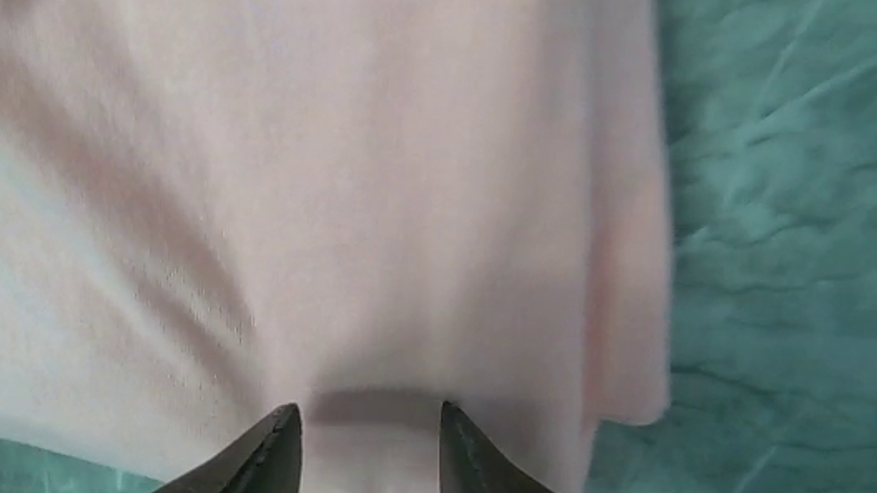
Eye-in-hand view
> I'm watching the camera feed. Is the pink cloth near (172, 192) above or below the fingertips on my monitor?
Above.
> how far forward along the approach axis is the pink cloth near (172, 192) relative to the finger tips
51 millimetres.
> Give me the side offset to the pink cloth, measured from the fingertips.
Left by 49 millimetres.
